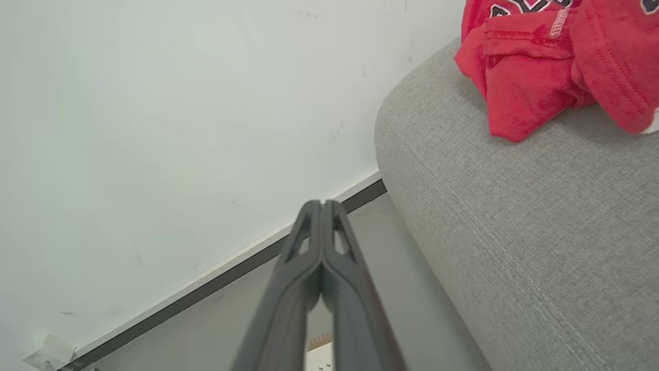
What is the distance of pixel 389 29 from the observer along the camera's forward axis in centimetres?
63.8

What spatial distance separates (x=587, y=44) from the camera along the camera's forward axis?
7.77 inches

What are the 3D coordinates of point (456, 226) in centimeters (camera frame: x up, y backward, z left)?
(-3.3, -27.2, -10.3)

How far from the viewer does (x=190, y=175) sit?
0.717 m

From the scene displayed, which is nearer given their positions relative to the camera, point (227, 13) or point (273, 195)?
point (227, 13)

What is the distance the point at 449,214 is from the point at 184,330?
33.01 inches

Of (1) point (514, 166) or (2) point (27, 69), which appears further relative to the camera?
(2) point (27, 69)

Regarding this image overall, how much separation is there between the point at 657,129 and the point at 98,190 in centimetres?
85.2

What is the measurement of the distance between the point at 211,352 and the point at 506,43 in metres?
0.822

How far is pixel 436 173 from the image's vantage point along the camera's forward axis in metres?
0.308

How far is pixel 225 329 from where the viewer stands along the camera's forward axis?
2.607 feet

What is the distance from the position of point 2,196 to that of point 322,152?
26.74 inches

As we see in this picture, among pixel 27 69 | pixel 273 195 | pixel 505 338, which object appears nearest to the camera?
pixel 505 338

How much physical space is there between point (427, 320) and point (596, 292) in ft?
1.417

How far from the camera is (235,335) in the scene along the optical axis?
0.760 metres

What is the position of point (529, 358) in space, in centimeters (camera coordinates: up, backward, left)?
(-10.6, -19.9, -12.2)

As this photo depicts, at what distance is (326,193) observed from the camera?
80.7cm

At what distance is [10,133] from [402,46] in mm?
770

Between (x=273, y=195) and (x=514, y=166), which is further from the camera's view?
(x=273, y=195)

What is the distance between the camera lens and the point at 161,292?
34.49 inches

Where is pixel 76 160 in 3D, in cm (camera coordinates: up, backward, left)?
(5.1, -65.3, 50.9)

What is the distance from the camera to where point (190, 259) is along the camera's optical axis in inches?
32.98

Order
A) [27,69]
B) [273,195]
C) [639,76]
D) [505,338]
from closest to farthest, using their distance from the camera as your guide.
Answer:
[639,76] < [505,338] < [27,69] < [273,195]
